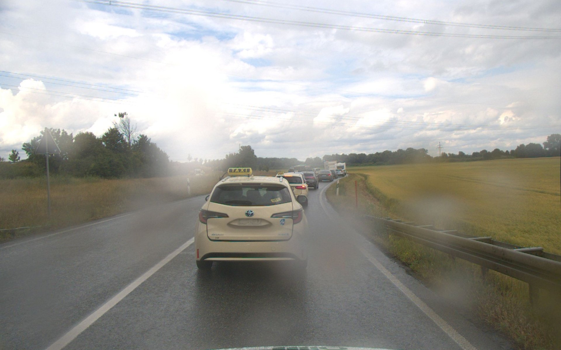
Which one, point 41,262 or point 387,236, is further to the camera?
point 387,236

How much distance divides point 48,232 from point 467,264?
34.0 feet

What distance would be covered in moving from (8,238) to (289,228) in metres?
7.72

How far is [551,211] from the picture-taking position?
2161cm

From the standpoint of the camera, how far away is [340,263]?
26.3 feet

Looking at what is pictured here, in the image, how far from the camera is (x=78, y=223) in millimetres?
14344

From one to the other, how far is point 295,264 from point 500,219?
1385 centimetres

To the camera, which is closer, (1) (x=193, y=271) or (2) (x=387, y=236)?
(1) (x=193, y=271)

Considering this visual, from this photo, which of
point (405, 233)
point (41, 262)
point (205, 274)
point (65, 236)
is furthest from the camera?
point (65, 236)

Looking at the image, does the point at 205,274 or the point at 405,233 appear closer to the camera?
the point at 205,274

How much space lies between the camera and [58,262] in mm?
8224

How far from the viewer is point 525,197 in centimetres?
2974

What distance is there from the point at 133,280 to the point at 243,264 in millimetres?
1597

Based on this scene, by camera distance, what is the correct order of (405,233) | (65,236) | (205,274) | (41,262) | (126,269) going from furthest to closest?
1. (65,236)
2. (405,233)
3. (41,262)
4. (126,269)
5. (205,274)

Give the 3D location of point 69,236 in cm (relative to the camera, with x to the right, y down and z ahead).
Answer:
(-524, 150, 1148)

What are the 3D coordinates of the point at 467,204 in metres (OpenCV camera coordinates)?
(10.35, 1.74, 26.79)

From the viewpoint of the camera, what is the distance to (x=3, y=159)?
3149 inches

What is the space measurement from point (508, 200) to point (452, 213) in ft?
30.4

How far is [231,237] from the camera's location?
6.49 metres

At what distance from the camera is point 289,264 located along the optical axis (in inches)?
266

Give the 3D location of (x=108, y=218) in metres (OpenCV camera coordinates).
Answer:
(-5.99, 1.49, 16.05)

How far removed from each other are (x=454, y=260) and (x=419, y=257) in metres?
0.57

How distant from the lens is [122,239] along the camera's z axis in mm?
10914
